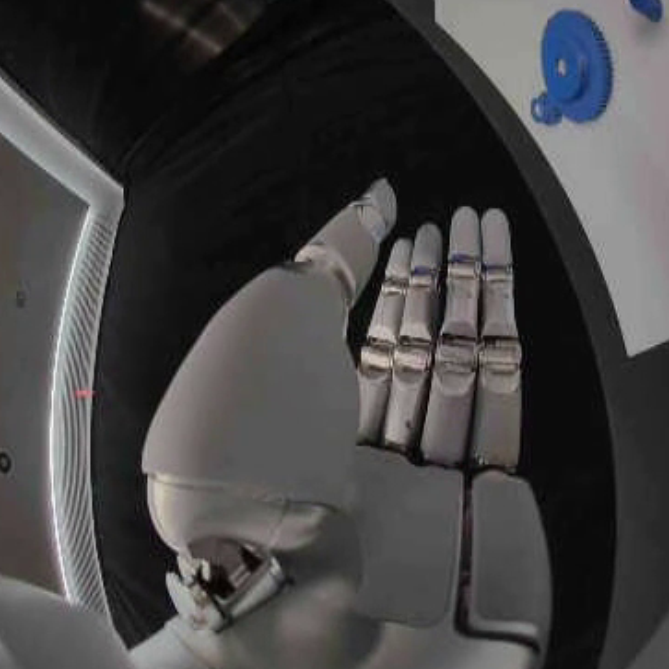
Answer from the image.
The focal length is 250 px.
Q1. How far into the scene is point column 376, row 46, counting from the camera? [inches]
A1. Approximately 28 in.

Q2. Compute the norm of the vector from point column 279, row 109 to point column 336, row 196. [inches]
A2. Approximately 19 in.

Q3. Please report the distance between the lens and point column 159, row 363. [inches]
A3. Approximately 31 in.

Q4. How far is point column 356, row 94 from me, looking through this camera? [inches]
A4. Approximately 27 in.

